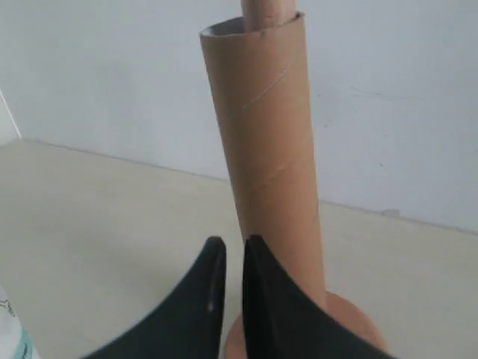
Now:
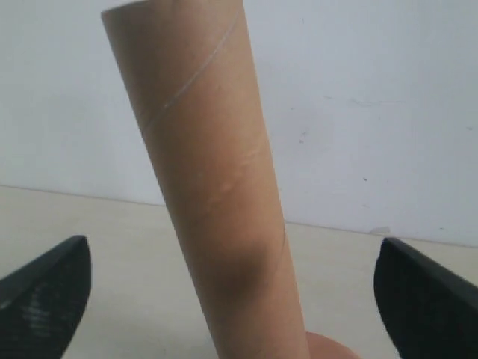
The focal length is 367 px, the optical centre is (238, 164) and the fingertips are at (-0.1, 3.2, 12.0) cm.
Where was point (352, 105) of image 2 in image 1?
[374, 97]
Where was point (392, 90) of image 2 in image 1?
[410, 87]
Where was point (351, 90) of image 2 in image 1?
[373, 84]
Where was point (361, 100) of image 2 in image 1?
[380, 93]
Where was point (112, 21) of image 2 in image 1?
[210, 44]
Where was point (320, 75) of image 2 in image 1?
[348, 68]
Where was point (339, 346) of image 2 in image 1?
[350, 304]
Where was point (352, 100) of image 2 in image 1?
[373, 93]
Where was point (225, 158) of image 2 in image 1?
[283, 144]
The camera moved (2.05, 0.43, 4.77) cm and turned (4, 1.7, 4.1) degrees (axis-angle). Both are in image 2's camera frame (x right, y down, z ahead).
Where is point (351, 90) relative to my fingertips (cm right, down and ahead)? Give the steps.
Match in image 1: (373, 84)
Lens distortion: small, but the shift is too small to rely on once the turn is undone
Depth by eye: about 34.5 cm
Right of the camera = (x - centre x) * depth / focal length = (351 - 238) * 34.5 / 367 = 10.6 cm
Down from the camera = (y - centre y) * depth / focal length = (90 - 164) * 34.5 / 367 = -7.0 cm
Offset = (right, down, depth) - fingertips = (10.6, -7.0, 34.5) - (-0.1, 3.2, 12.0) = (10.7, -10.2, 22.5) cm
Would closing now pinch that exact spot? no
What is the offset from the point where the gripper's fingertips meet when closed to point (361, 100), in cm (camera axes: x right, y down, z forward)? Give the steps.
Match in image 1: (380, 93)
Lens distortion: small, but the shift is too small to rely on once the turn is undone
Depth by eye: about 34.5 cm
Right of the camera = (x - centre x) * depth / focal length = (361 - 238) * 34.5 / 367 = 11.6 cm
Down from the camera = (y - centre y) * depth / focal length = (100 - 164) * 34.5 / 367 = -6.0 cm
Offset = (right, down, depth) - fingertips = (11.6, -6.0, 34.5) - (-0.1, 3.2, 12.0) = (11.7, -9.2, 22.5) cm
Would closing now pinch that exact spot? no
